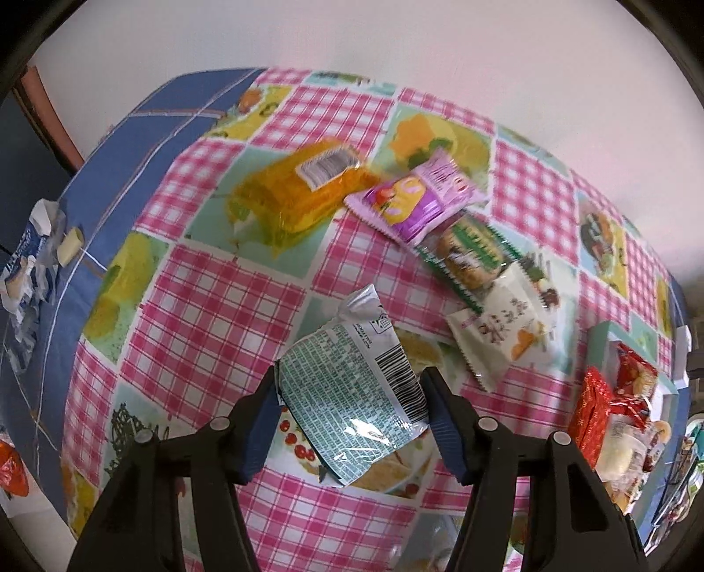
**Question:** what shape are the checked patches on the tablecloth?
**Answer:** they're roughly square or rectangular.

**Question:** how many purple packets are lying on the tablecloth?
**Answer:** there's one purple packet.

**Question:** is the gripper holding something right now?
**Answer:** yes, it is

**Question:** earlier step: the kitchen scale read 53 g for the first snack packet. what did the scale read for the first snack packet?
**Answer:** 53 g

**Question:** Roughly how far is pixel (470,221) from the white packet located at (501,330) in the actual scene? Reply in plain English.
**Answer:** Straight-line distance, pixel (470,221) to the white packet located at (501,330): 8.3 centimetres.

